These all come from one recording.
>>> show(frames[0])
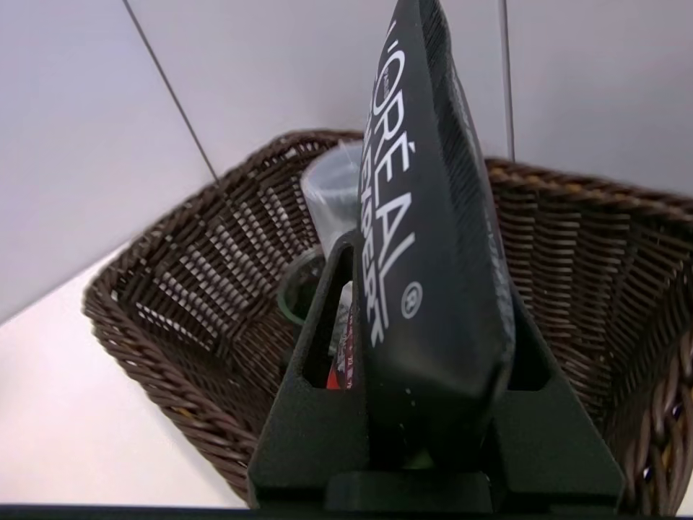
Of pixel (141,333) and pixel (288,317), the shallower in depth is pixel (141,333).
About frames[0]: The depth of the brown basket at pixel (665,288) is 19.9cm.
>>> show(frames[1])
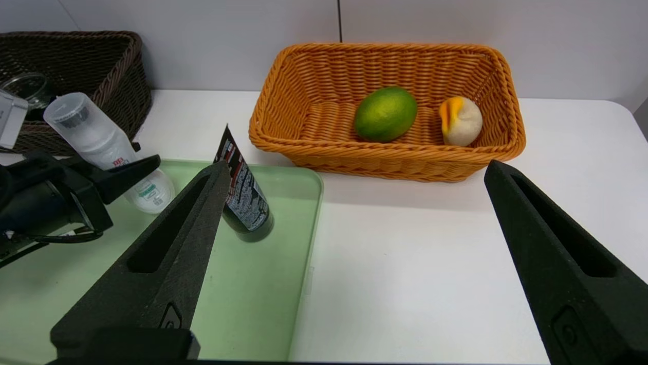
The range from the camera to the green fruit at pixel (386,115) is 40.1cm.
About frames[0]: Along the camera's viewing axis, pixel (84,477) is 30.5cm out.
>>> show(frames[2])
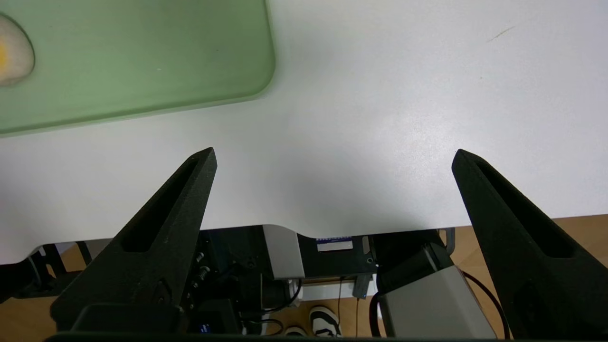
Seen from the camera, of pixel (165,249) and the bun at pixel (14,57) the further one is the bun at pixel (14,57).
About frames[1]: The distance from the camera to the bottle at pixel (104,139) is 30.6cm.
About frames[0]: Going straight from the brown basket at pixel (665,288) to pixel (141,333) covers 24.8cm.
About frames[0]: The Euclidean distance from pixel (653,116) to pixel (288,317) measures 20.7cm.
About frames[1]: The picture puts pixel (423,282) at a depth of 34.5cm.
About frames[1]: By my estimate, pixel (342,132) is 46.8cm from the camera.
